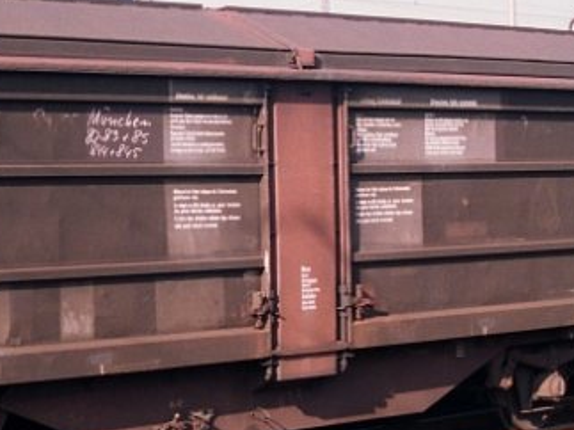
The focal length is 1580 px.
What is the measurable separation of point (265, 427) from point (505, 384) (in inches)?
102

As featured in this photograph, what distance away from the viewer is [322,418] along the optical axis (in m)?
11.1

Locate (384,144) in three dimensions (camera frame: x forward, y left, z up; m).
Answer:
(11.25, -0.69, 0.50)

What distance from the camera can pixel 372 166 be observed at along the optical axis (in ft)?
36.5

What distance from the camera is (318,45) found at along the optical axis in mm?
10847

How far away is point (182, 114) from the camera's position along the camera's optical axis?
9.95 meters

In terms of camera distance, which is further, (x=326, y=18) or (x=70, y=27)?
(x=326, y=18)

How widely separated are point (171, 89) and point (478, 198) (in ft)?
9.92

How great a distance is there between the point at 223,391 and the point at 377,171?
76.7 inches

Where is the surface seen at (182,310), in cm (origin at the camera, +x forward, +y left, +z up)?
(996, 66, -60)

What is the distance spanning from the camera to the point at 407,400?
1174cm

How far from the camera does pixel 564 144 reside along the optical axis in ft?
41.5

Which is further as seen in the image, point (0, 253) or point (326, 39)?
point (326, 39)

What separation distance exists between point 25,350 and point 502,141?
4.58 metres

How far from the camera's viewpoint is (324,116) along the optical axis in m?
10.7

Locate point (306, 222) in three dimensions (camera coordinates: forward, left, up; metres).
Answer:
(10.59, -0.13, -0.05)

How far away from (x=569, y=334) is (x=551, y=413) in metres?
1.29

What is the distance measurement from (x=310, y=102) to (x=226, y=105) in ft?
2.32

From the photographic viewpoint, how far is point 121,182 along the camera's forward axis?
31.6 feet

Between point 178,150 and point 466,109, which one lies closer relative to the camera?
point 178,150

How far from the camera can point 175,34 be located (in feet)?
33.3
